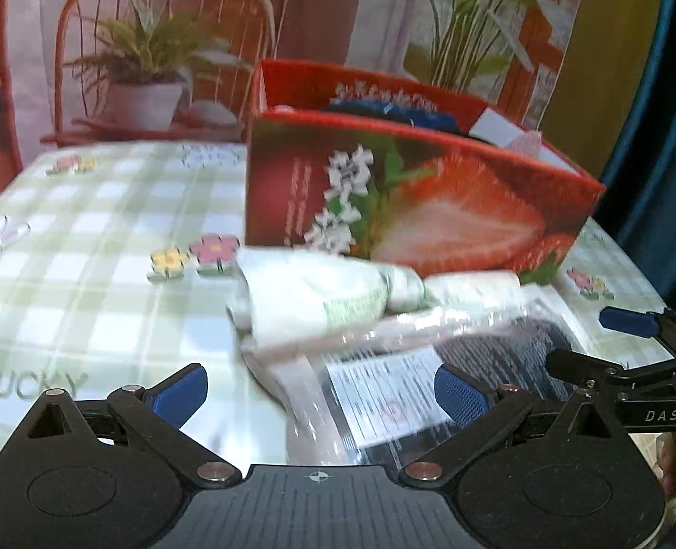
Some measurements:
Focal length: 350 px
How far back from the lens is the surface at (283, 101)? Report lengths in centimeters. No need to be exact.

Measured from the camera, the surface at (283, 101) is 38 centimeters away.

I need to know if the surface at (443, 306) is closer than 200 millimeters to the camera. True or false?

false

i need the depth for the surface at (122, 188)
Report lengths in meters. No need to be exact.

The distance from the camera to the surface at (122, 188) is 0.33 meters.

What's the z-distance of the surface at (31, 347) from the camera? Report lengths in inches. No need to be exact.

The surface at (31, 347) lies at roughly 7 inches from the camera.

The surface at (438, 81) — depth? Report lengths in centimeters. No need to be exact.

Relative to the camera, the surface at (438, 81) sits at a depth of 52 centimeters.

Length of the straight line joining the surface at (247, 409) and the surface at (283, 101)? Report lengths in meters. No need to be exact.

The surface at (247, 409) and the surface at (283, 101) sit about 0.34 meters from each other.

